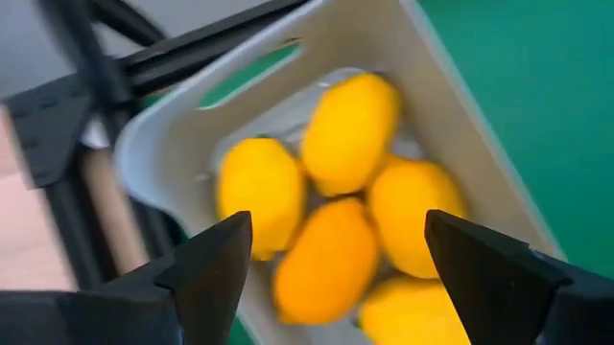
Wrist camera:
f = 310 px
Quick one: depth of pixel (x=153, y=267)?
Approx. 0.067 meters.

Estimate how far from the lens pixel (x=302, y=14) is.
Approx. 0.122 meters.

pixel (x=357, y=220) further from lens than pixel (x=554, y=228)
Nope.

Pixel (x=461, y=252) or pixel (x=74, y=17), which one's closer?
Pixel (x=461, y=252).

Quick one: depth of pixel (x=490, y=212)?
Approx. 0.148 meters.

